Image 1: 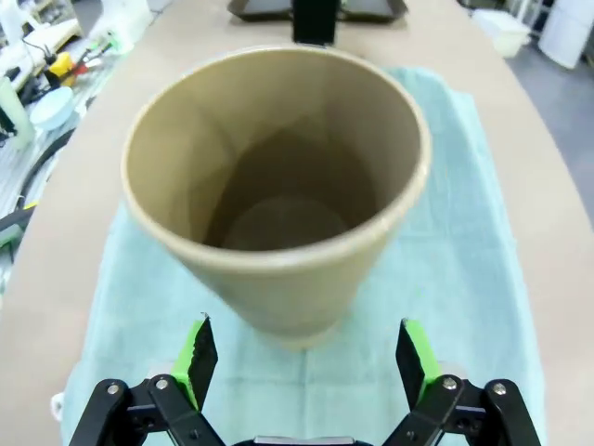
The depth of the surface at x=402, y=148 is 3.9 in.
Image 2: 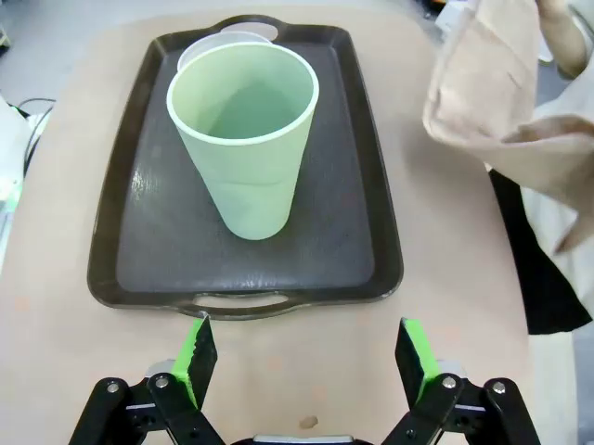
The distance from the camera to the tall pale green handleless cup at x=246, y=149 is 6.6 in.
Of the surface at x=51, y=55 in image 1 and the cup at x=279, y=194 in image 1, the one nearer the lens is the cup at x=279, y=194 in image 1.
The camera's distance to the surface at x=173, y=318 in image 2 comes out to 10.9 in.
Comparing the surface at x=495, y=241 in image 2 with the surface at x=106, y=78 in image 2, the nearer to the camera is the surface at x=495, y=241 in image 2.
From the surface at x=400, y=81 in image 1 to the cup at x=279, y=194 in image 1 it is 9.3 in.
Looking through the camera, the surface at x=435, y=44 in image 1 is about 15.9 in away.
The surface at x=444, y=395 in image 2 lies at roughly 3.3 in from the camera.
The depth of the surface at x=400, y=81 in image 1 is 12.7 in.
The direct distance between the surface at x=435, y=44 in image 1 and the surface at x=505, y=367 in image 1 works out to 16.8 in.
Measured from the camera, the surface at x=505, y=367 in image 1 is 7.2 in away.
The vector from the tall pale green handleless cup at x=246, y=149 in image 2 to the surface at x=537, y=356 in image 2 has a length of 53.5 in.
